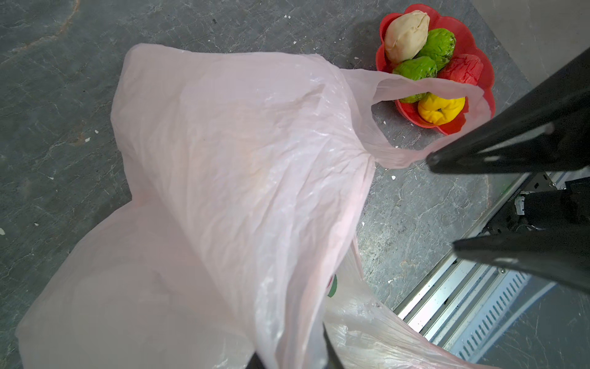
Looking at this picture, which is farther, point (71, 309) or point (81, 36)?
point (81, 36)

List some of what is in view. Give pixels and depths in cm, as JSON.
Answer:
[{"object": "red fruit", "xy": [461, 68], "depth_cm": 36.9}]

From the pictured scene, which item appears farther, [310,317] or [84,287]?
[84,287]

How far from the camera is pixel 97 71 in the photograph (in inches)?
11.85

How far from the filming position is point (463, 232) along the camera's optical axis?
0.374 meters

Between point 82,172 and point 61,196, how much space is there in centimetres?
3.3

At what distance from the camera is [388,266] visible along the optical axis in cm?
33.2

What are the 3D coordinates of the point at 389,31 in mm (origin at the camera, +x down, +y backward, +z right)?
(-239, -369, 169)

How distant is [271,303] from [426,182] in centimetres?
39.2

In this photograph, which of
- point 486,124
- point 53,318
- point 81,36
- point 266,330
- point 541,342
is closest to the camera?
point 266,330

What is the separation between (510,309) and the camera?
1.179ft

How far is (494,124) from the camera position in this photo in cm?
10.0

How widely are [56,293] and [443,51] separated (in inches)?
25.61

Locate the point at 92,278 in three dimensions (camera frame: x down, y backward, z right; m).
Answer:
(0.115, -0.243, -0.239)

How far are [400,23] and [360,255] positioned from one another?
0.372 meters

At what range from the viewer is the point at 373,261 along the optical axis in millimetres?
328

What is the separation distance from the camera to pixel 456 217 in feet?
1.238

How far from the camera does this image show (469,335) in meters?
0.335
